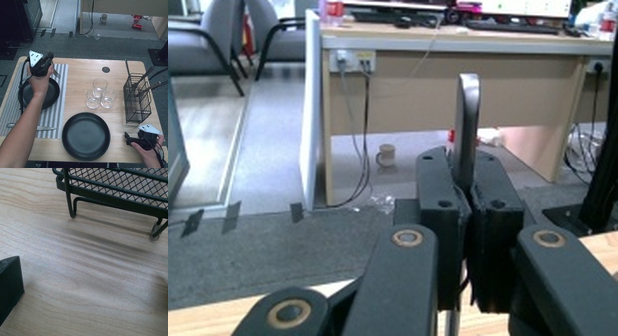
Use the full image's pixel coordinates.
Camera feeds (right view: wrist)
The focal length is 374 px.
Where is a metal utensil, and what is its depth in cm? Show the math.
Position in the image: (466, 120)
Endpoints: (463, 190), (470, 74)
Span in pixels = √((470 − 463)² + (190 − 74)²) = 116 px
Actual span ≈ 2.8 cm
Distance from the camera = focal length × actual span ÷ span in pixels = 374 × 2.8 ÷ 116 = 9.0 cm
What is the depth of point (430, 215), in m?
0.080
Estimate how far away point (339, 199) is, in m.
1.657
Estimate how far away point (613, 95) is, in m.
1.431
